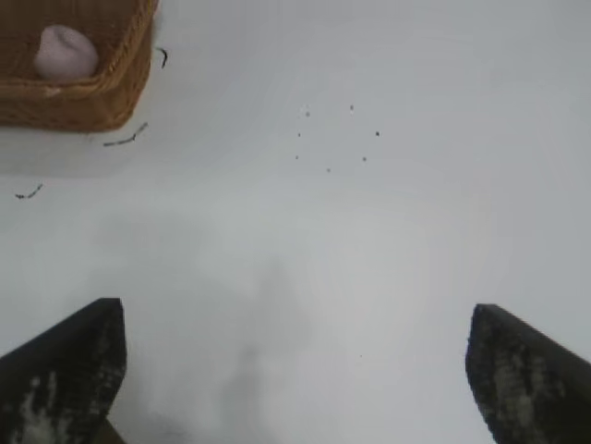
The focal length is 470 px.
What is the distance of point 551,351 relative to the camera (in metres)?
0.096

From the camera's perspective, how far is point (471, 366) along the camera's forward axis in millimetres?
121

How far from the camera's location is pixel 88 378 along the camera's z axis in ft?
0.332

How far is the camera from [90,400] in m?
0.103

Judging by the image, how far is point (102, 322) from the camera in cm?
10.6

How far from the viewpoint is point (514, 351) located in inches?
3.96
